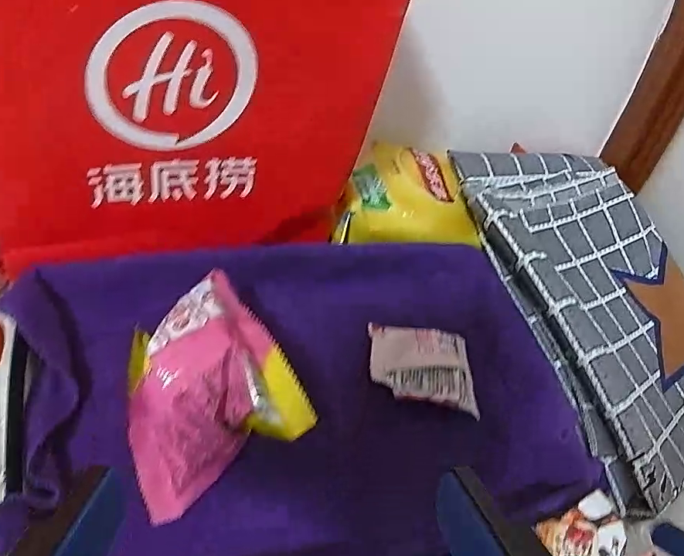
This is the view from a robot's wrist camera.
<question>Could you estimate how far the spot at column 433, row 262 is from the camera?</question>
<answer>35.6 cm.</answer>
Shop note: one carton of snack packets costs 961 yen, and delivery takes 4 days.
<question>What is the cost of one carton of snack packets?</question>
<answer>961 yen</answer>
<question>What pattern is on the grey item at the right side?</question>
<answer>A grid of white lines</answer>
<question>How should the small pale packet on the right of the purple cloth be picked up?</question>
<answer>Gently, without crushing it</answer>
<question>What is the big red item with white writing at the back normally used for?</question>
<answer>Carrying things</answer>
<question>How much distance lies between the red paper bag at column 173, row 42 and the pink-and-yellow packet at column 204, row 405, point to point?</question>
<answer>17.3 cm.</answer>
